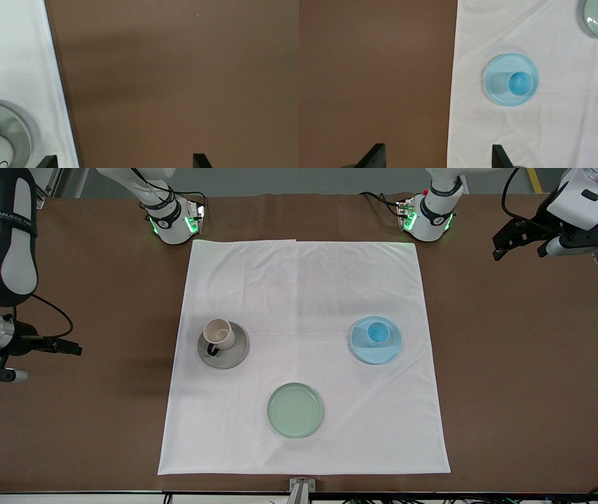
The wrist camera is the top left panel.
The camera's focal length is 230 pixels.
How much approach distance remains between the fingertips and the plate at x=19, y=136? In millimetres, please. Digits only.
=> 314
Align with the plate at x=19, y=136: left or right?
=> left
